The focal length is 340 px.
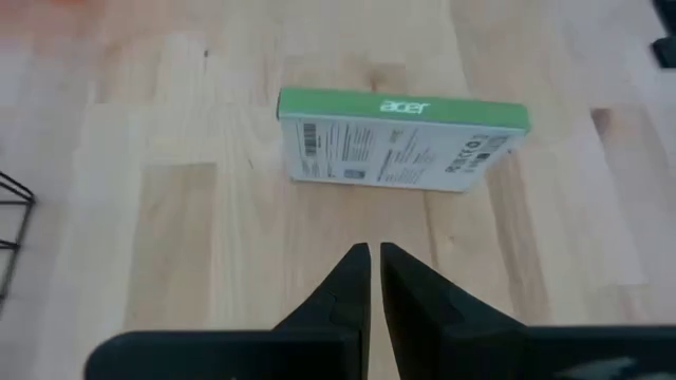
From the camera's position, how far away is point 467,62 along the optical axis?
0.262 m

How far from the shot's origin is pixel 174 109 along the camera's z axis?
238 mm

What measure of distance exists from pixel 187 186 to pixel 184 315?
7.9cm

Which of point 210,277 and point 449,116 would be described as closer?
point 449,116

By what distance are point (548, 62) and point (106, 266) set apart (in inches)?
13.44

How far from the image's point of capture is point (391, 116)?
14.8 centimetres

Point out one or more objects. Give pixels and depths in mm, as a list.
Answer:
- green-edged box [399, 141]: 166 mm

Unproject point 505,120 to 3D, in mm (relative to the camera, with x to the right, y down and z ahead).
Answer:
(72, -32, 149)

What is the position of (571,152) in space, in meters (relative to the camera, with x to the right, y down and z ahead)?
(0.164, -0.029, 0.240)

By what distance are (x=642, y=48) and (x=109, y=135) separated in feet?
1.347

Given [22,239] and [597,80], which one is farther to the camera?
[597,80]

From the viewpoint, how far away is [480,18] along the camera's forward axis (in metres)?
0.278

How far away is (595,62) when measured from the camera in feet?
0.879

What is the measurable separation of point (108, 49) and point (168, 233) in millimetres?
154

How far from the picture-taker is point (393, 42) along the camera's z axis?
0.870 ft

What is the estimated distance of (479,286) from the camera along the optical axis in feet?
0.677

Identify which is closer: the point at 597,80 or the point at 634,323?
the point at 634,323

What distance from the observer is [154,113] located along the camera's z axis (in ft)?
0.773
